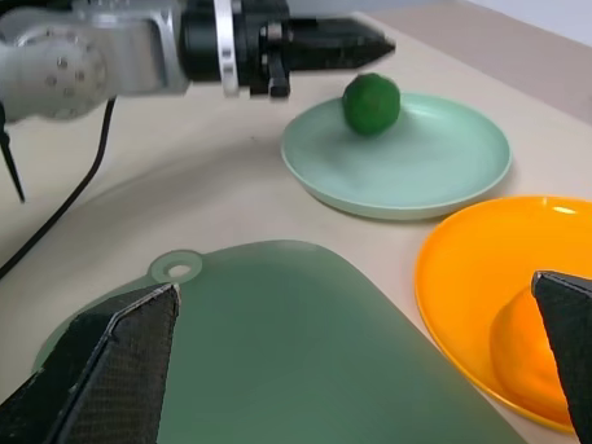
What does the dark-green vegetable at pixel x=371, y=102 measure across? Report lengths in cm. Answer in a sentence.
The breadth of the dark-green vegetable at pixel x=371, y=102 is about 5.5 cm.

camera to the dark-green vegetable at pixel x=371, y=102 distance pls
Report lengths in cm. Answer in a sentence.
The dark-green vegetable at pixel x=371, y=102 appears at a camera distance of 44.6 cm.

